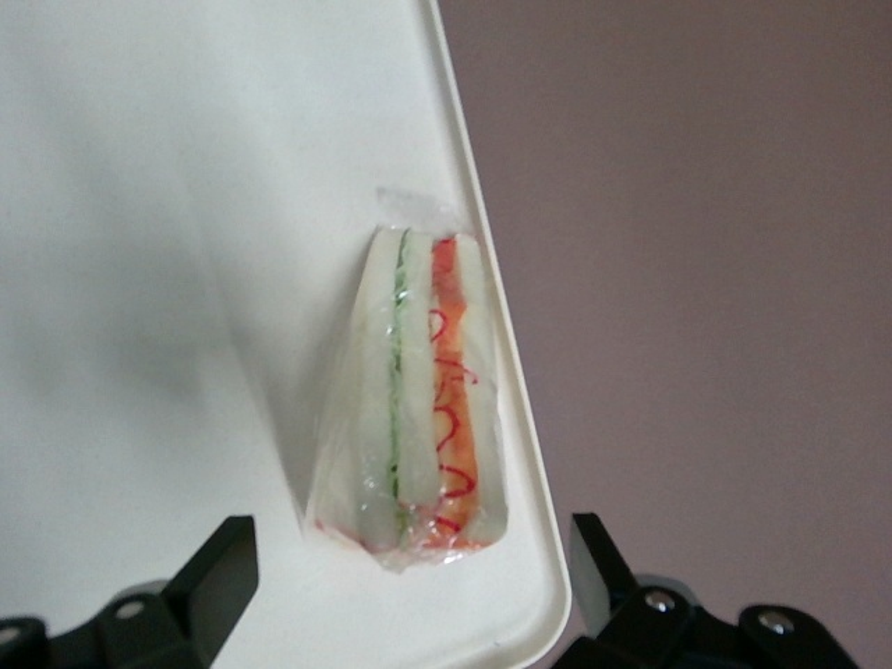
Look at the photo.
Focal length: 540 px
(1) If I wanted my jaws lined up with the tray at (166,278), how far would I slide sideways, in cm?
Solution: left 10.5 centimetres
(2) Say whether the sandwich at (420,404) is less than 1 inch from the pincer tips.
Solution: no
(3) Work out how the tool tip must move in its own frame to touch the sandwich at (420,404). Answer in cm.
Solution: left 0.2 centimetres, up 2.2 centimetres, forward 4.5 centimetres
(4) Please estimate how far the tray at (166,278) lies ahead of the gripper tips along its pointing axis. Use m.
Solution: ~0.067 metres
